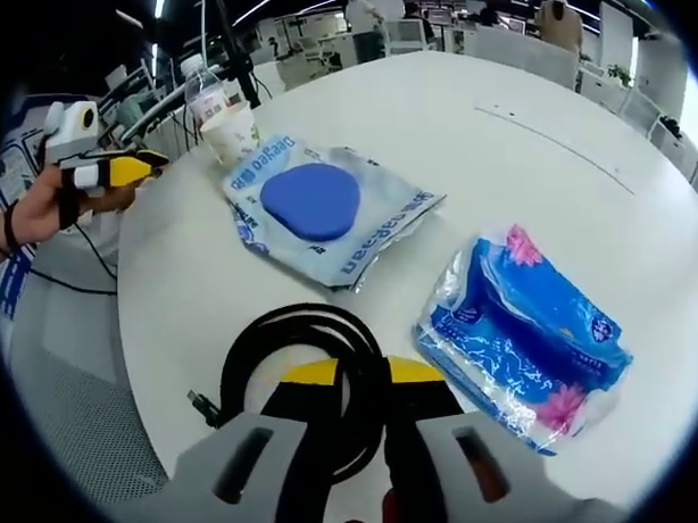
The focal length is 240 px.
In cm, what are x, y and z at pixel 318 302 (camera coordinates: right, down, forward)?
(-2.0, 2.7, 15.6)

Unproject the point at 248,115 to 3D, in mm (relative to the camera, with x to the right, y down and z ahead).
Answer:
(-114, -162, 217)

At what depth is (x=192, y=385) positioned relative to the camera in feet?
0.439

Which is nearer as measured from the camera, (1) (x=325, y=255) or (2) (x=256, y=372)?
(2) (x=256, y=372)

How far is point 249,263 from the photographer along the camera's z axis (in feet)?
0.613

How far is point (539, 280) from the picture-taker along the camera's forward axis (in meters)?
0.127

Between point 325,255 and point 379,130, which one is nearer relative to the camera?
point 325,255

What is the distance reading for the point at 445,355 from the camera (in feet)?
0.385

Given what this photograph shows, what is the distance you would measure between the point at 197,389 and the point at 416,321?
0.163 m

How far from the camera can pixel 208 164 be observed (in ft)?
1.075

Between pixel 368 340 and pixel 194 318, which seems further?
pixel 194 318

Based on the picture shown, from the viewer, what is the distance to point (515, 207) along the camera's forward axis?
0.167 meters

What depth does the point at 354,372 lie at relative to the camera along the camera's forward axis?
123 millimetres

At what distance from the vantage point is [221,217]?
0.761 feet

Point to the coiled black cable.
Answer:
[241,356]

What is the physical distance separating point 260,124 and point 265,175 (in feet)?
0.735

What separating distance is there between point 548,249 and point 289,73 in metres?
5.035

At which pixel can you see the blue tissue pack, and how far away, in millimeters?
(526,333), 98 millimeters

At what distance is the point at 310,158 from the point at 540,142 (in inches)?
11.84
